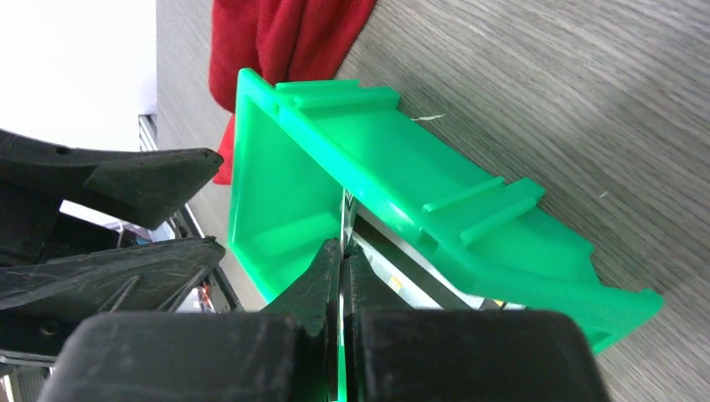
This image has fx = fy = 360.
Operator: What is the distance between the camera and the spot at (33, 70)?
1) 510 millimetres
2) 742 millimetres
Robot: 1) 510 millimetres
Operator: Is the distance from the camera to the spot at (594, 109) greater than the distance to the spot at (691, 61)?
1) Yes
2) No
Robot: 1) Yes
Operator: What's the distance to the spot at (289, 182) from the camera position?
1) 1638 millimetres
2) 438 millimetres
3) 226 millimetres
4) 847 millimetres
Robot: 3) 226 millimetres
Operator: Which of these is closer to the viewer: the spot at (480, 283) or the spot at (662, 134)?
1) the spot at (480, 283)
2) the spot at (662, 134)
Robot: 1) the spot at (480, 283)
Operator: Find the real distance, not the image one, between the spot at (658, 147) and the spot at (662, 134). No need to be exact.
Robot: 5 millimetres
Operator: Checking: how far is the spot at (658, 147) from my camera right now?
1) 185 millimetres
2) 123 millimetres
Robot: 2) 123 millimetres
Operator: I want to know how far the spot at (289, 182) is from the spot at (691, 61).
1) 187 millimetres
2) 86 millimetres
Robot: 1) 187 millimetres
